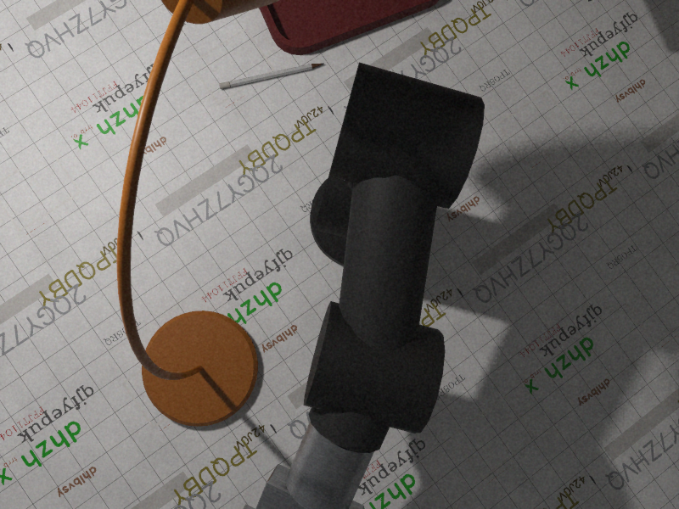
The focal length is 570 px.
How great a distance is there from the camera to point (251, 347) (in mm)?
740

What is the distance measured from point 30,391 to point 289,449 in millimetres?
338

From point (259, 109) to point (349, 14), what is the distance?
188mm

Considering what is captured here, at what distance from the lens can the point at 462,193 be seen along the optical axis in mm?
799

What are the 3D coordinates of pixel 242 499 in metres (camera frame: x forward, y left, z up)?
(0.736, 0.125, -0.315)

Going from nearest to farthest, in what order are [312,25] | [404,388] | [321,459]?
[404,388] < [321,459] < [312,25]

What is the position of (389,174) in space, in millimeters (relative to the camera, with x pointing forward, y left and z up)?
(484, -42, 68)

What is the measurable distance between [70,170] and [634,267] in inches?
30.98

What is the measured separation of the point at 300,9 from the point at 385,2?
122 mm

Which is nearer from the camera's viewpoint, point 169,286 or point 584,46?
point 169,286

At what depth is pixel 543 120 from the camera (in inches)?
32.25

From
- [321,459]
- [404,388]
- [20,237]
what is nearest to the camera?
[404,388]

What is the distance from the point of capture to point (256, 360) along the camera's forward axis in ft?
2.431

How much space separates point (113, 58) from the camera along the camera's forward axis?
2.552 feet

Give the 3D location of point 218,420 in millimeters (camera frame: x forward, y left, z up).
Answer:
(728, 154, -211)

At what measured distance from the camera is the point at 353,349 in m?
0.511

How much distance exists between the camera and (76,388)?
28.86 inches

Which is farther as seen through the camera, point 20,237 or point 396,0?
point 396,0

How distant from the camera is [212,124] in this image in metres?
0.780

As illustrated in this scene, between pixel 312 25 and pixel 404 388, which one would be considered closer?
pixel 404 388

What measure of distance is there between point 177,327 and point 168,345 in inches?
1.03

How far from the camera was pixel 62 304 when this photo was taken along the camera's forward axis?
0.742m

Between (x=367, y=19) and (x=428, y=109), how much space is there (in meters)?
0.382
